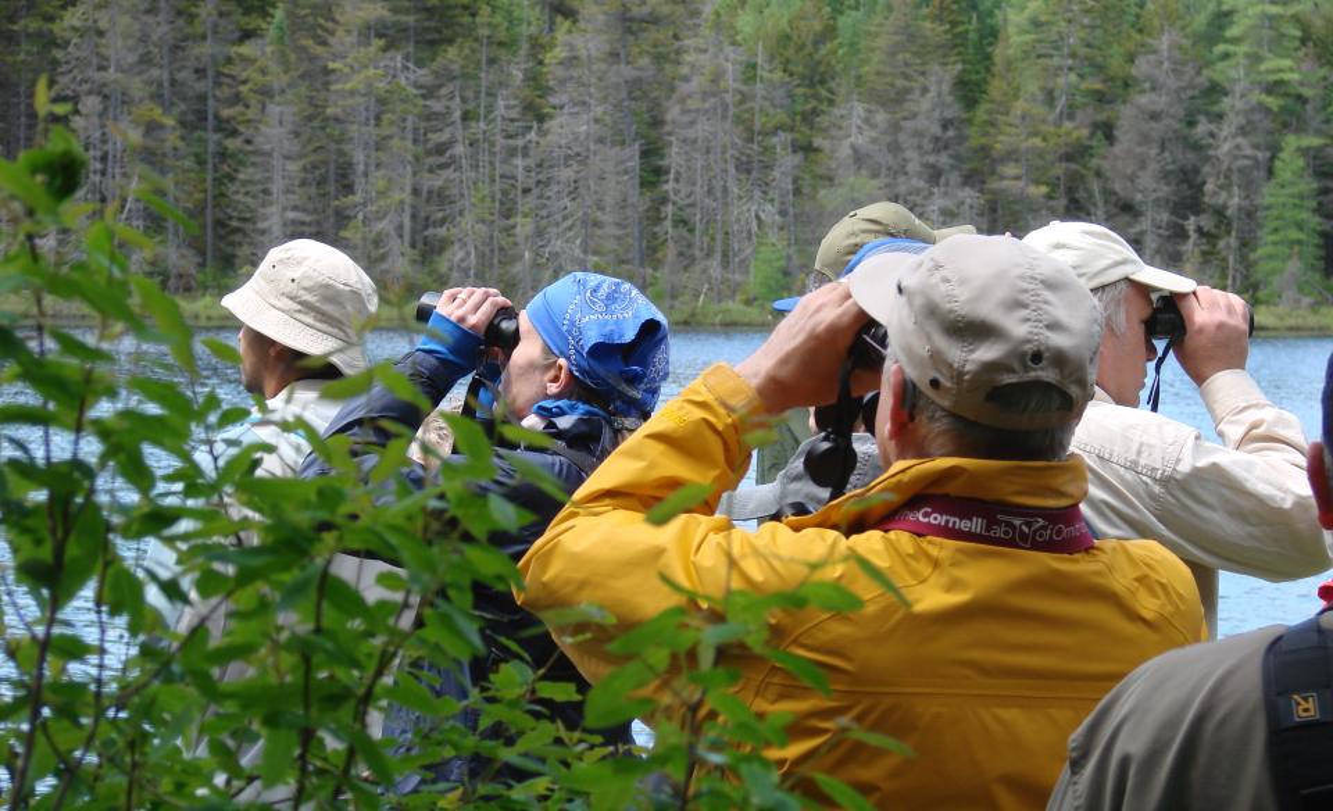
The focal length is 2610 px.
Between the olive green cap seen at (872,231) and the black binoculars seen at (493,329), the more distant from the lens is the olive green cap.
Between the beige baseball cap seen at (986,325) and the binoculars seen at (1172,320), the more distant from the lens is the binoculars.
The beige baseball cap seen at (986,325) has a width of 0.2 metres.
